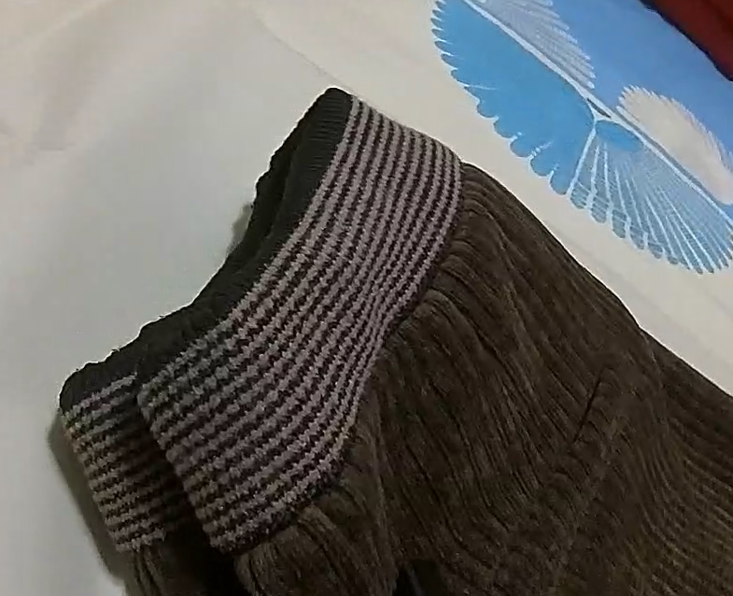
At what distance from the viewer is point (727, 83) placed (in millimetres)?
780

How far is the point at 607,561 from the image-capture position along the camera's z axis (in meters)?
0.19

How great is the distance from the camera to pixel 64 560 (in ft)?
0.48

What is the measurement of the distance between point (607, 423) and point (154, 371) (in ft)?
0.48

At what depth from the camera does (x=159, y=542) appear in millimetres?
142

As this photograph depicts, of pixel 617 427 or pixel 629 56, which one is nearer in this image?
pixel 617 427

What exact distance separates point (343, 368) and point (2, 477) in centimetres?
9.2

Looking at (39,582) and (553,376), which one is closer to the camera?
(39,582)

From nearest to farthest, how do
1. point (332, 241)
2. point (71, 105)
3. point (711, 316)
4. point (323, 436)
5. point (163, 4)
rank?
point (323, 436) → point (332, 241) → point (71, 105) → point (163, 4) → point (711, 316)

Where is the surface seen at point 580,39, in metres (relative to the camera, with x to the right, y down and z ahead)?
(0.181, -0.227, 0.549)

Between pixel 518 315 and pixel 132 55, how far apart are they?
0.624 ft

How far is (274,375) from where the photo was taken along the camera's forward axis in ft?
0.44

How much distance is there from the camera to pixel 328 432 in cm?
13.2

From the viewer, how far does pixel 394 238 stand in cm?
16.8

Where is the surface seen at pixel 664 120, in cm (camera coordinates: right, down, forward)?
(25.4, -16.1, 54.7)

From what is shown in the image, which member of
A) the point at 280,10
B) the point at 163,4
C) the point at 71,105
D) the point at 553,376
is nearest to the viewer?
the point at 553,376

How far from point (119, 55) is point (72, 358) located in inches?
5.71

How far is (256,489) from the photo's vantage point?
0.415ft

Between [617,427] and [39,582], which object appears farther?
[617,427]

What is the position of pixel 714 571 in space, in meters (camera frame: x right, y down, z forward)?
(0.135, 0.100, 0.226)

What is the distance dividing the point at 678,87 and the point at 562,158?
1.114 ft

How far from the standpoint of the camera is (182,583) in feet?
0.46

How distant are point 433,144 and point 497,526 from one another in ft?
0.37
